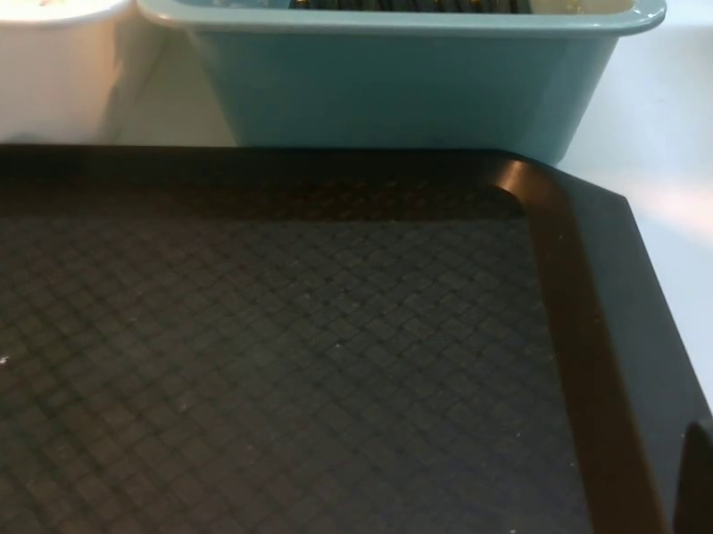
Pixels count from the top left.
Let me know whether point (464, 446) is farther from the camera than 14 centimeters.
Yep.
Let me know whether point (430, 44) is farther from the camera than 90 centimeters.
Nope.
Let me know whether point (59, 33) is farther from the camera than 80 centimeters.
Nope.
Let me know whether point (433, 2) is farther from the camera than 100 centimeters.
Nope.
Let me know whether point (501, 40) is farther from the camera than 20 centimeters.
Yep.
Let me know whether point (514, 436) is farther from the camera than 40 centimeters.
Nope.
